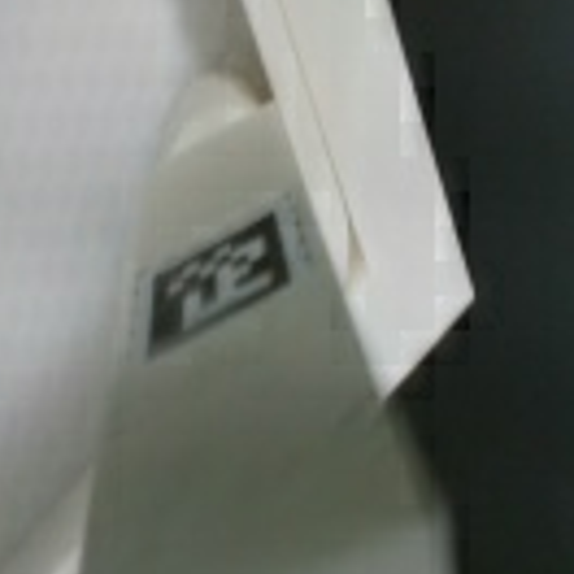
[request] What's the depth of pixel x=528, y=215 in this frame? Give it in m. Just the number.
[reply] 0.210
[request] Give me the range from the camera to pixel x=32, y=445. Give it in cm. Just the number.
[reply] 19.4
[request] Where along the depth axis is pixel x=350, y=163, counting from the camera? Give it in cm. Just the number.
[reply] 16.8
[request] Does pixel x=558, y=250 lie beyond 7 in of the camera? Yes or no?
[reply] Yes.
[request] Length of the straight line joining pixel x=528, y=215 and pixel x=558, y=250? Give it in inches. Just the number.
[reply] 0.5
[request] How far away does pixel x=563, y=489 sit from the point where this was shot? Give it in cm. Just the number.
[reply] 23.1
